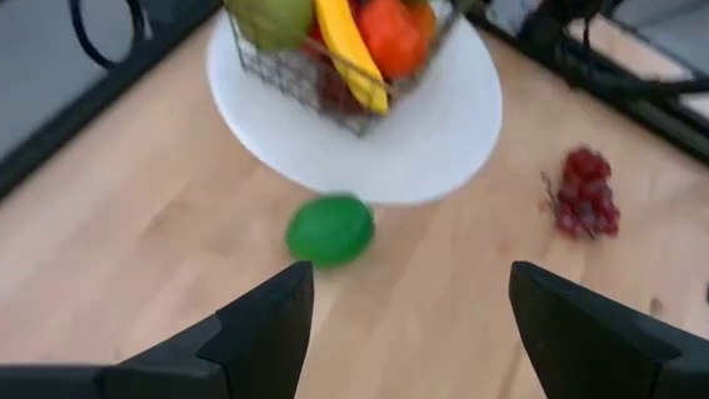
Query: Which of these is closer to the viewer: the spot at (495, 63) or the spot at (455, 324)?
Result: The spot at (455, 324)
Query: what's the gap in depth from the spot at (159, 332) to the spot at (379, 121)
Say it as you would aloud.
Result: Five inches
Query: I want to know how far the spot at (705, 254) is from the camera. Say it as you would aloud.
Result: Twenty inches
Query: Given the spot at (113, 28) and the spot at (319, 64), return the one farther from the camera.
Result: The spot at (113, 28)
